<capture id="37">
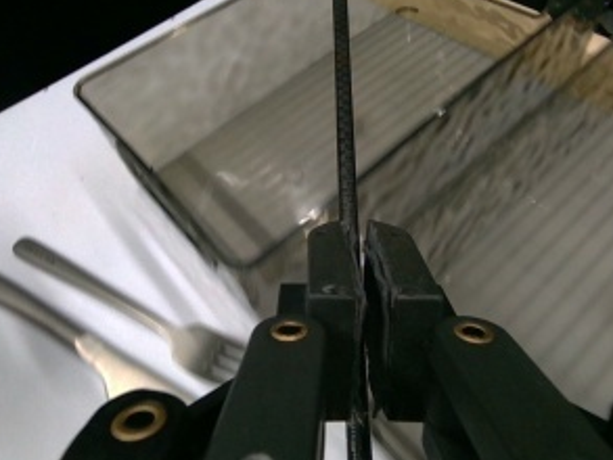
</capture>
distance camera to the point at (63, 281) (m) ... 0.263
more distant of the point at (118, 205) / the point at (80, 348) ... point at (118, 205)
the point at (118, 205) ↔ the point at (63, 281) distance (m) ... 0.056
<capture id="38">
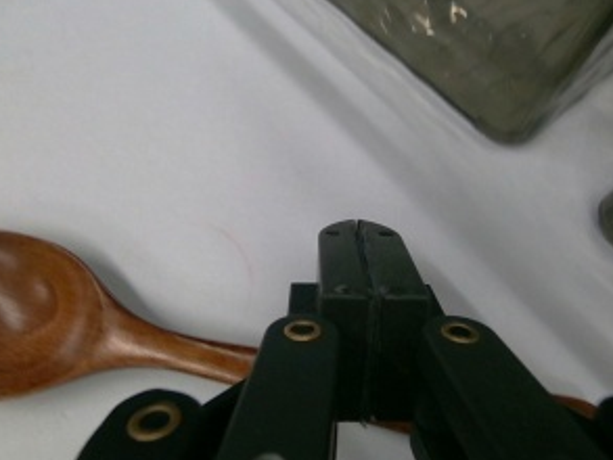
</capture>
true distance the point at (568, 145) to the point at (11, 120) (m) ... 0.176
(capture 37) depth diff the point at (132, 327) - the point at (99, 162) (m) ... -0.074
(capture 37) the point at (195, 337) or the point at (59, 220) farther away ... point at (59, 220)
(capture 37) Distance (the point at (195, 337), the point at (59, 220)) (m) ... 0.132
